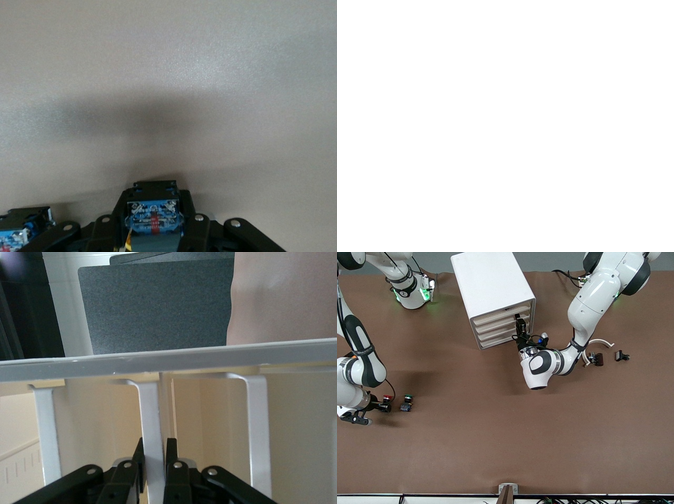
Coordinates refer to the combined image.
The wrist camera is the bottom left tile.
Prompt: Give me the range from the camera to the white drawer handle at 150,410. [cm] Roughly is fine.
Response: 13cm

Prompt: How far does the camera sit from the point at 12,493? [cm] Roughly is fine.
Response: 17cm

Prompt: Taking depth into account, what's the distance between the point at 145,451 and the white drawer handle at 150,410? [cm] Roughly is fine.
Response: 3cm

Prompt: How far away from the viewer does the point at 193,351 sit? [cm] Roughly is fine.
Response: 12cm

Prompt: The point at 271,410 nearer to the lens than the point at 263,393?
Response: no

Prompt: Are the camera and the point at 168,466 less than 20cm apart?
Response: yes

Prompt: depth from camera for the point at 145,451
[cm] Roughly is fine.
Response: 13cm

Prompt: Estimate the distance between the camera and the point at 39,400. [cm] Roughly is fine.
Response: 13cm

